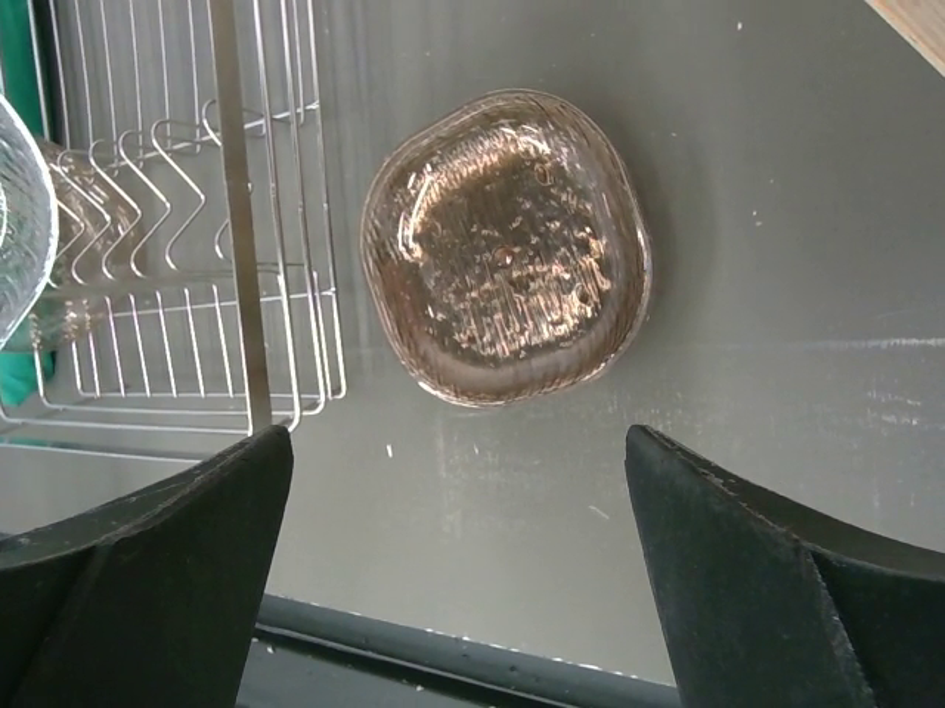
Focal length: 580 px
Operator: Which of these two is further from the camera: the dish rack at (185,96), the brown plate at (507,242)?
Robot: the dish rack
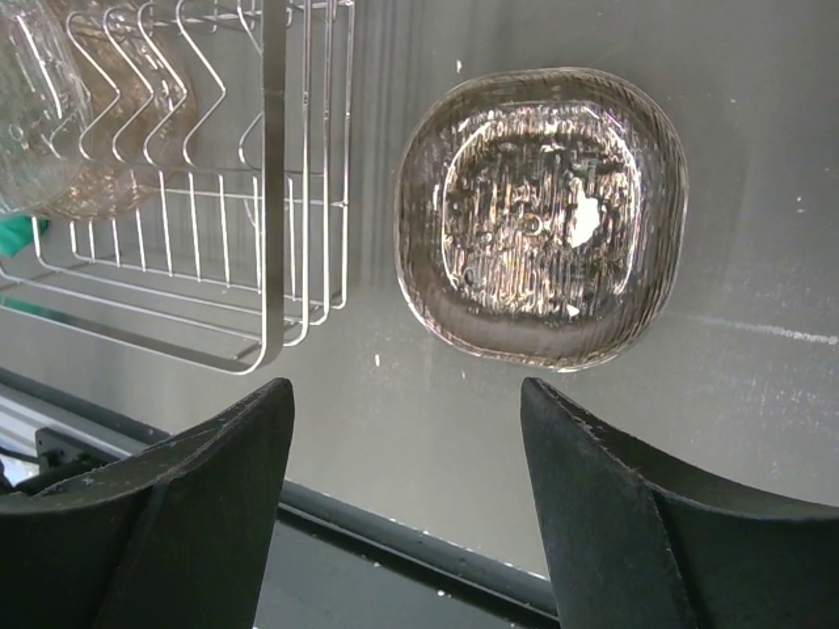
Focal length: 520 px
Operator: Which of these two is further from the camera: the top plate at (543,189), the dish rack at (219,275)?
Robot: the dish rack
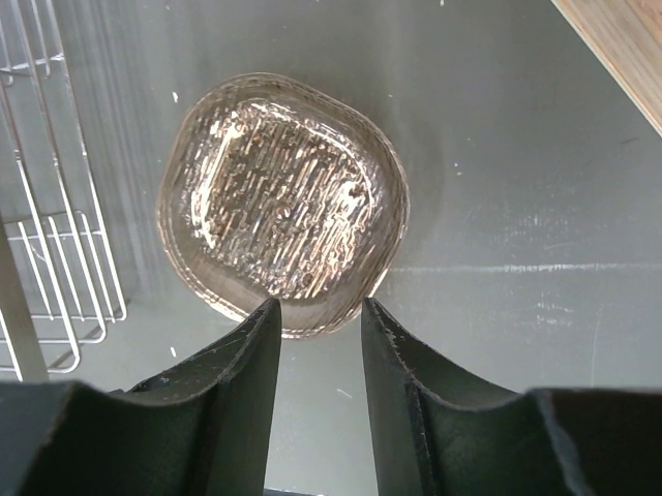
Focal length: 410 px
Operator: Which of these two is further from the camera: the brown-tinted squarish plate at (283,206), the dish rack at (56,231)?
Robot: the dish rack
